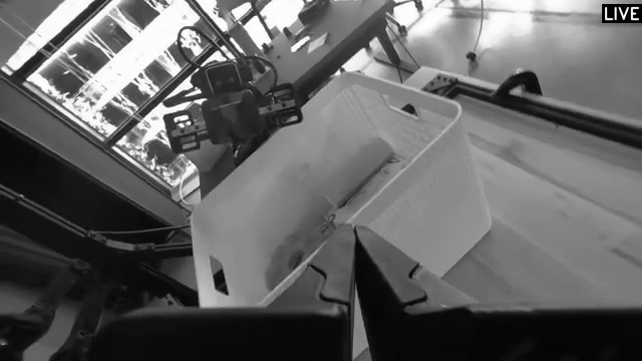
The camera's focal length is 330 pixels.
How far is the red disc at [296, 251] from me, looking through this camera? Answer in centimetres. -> 54.4
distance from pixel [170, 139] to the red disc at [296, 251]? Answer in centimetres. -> 25.9
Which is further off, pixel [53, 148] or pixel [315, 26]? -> pixel [53, 148]
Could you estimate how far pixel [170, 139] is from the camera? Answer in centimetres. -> 43.9
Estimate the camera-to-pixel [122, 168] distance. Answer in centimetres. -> 295.7
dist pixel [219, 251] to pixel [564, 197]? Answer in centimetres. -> 50.7
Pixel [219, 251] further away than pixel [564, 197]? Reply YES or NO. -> YES
